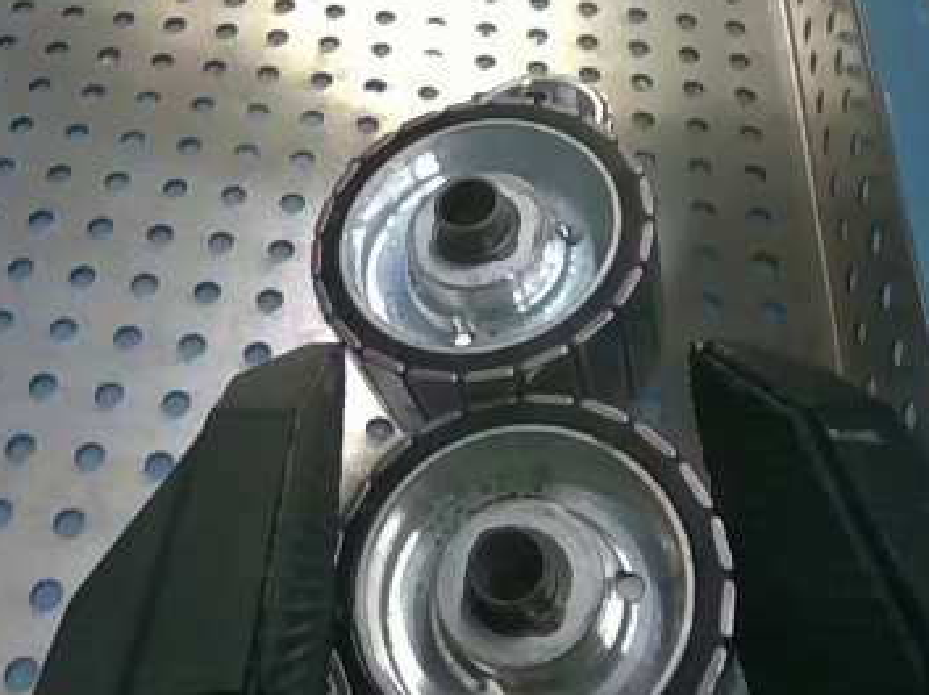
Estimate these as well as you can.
how wide would u say the ribbed silver-grey metal roller at [488, 248] is
Use mm. Just the number.
=> 40
distance from camera to the ribbed silver-grey metal roller at [488, 248], in mm? Just the number.
=> 117
